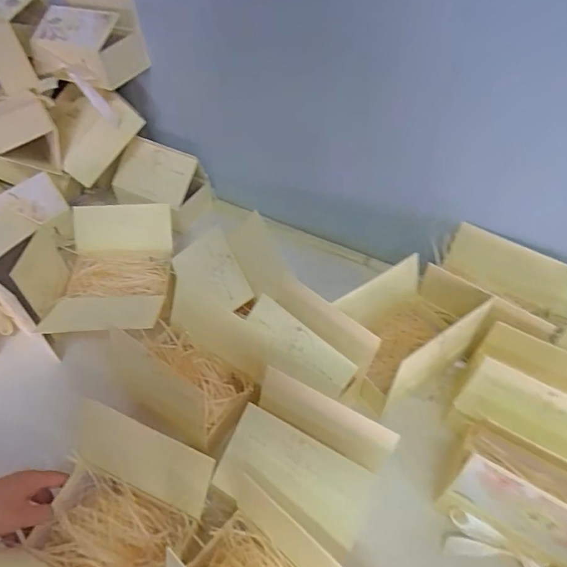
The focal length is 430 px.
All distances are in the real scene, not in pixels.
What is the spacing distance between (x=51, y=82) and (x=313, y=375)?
0.64 meters

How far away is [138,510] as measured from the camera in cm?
48.1

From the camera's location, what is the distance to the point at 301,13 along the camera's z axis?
0.52 metres

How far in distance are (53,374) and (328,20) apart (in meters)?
0.62

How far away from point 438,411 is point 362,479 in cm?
21.6

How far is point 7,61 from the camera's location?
688mm

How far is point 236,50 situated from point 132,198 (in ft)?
1.16

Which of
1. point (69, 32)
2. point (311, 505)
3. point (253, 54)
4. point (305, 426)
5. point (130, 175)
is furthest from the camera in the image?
point (130, 175)

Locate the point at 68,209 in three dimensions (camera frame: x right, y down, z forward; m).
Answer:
(-0.387, -0.133, 0.764)

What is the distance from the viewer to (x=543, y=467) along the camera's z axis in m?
0.52

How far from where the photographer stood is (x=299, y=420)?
0.51 m

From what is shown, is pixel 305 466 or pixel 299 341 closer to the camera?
pixel 305 466

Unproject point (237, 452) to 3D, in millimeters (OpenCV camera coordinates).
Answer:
(-52, 189, 484)

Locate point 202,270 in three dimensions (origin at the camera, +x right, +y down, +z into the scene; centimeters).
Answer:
(-12.7, -2.1, 67.2)

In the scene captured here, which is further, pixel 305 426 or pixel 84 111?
pixel 84 111

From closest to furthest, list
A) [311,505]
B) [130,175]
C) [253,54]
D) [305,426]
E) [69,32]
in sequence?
[311,505] → [305,426] → [253,54] → [69,32] → [130,175]

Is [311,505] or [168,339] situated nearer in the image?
[311,505]

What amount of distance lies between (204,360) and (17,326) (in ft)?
1.08

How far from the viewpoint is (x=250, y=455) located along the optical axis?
0.48 metres

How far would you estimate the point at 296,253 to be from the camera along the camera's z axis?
787 mm

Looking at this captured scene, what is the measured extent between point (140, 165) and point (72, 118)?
0.457 feet

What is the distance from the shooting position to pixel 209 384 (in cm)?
56.8

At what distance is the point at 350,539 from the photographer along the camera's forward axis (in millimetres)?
448
